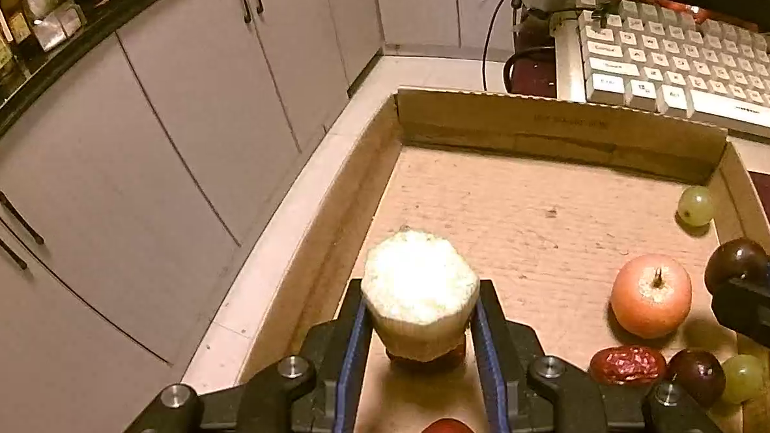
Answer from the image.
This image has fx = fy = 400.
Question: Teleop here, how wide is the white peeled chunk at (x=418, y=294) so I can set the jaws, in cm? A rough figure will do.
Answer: 3 cm, roughly.

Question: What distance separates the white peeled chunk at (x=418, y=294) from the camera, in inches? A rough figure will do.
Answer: Approximately 4 in.

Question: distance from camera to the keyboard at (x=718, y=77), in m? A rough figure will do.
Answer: About 0.24 m from the camera.

